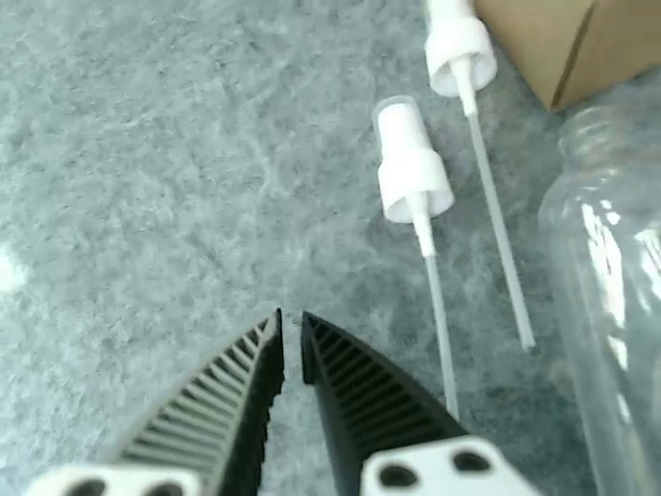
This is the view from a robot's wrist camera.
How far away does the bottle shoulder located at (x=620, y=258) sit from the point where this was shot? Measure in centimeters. It's 13.4cm away.
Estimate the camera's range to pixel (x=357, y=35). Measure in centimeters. 17.4cm, roughly.
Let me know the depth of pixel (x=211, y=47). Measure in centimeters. Depth: 18.8cm.
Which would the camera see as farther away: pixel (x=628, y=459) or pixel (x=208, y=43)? Pixel (x=208, y=43) lies farther out.
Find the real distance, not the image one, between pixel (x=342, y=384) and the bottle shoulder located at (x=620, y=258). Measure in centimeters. About 9.0cm, straight-line.
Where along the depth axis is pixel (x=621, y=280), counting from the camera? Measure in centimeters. Looks like 13.2cm.
